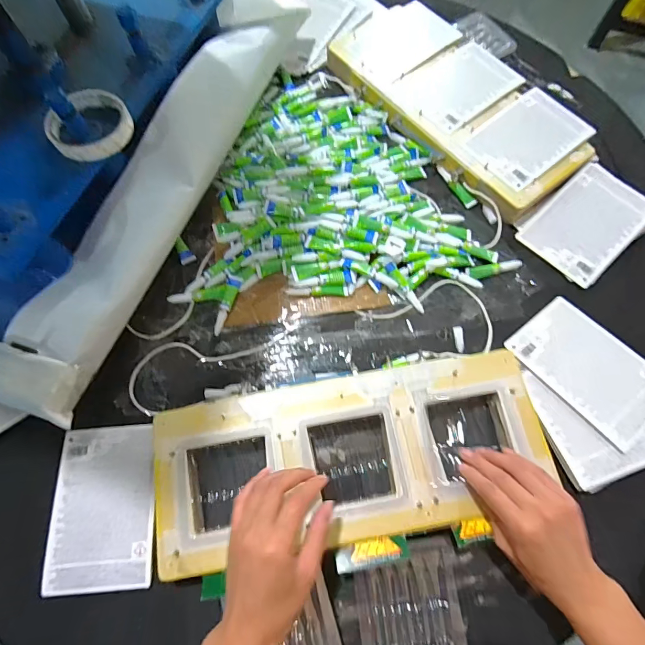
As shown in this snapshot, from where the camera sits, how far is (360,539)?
397 mm

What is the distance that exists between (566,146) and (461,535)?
0.54m

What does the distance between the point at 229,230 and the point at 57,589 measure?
459mm

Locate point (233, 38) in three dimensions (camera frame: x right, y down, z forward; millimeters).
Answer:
(-128, -409, 556)

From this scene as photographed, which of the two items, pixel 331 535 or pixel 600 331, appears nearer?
pixel 331 535

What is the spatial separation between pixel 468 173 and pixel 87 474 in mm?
636

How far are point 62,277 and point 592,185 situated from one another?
0.71 meters

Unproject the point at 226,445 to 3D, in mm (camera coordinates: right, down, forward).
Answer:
(-108, 139, 434)

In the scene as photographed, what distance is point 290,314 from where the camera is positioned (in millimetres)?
515

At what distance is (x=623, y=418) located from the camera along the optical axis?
449 mm

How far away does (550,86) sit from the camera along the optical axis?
66.0 cm

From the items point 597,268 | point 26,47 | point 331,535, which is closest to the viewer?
point 331,535

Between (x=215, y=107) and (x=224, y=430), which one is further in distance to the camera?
(x=215, y=107)

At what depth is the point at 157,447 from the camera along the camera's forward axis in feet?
1.41

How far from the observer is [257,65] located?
1.847ft

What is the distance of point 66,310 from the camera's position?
0.43m

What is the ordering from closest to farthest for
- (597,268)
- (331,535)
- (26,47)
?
(331,535), (26,47), (597,268)

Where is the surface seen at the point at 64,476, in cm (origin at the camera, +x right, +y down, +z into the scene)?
(-30.0, 17.9, 45.0)

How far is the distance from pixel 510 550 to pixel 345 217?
1.376ft

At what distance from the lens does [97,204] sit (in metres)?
0.46

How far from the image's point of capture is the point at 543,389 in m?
0.47

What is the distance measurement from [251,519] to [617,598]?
0.32 m
